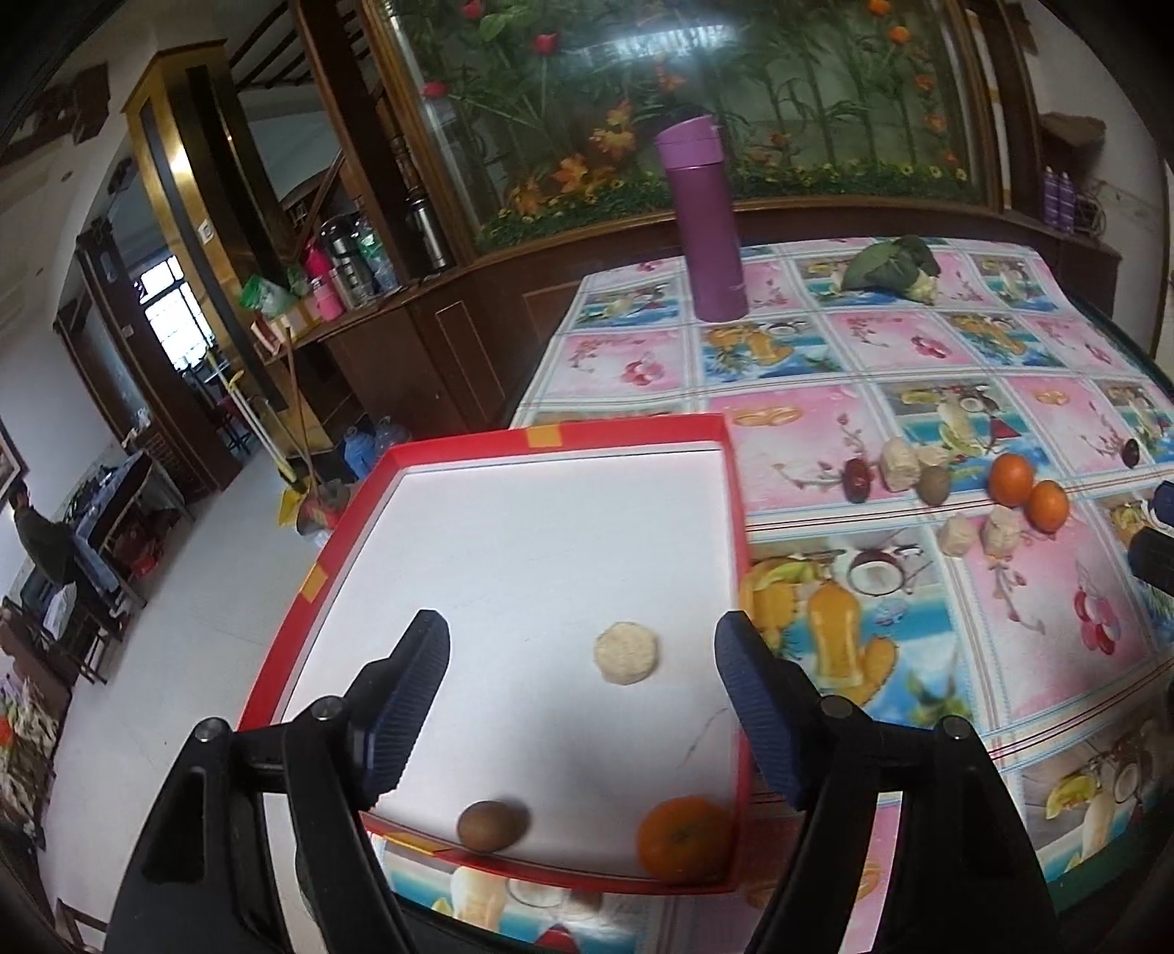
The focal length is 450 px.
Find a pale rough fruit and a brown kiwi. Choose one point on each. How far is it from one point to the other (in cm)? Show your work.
Pale rough fruit: pixel (625, 653), depth: about 19.2 cm
Brown kiwi: pixel (493, 825), depth: about 14.3 cm
Gap in the image plane: about 8.2 cm
Depth gap = 19.2 - 14.3 = 4.9 cm
Straight-line distance = sqrt(gap in the image plane^2 + depth gap^2) = sqrt(8.2^2 + 4.9^2) = 9.6 cm
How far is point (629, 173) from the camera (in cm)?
110.3
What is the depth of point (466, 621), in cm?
24.1
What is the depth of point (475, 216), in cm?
126.9
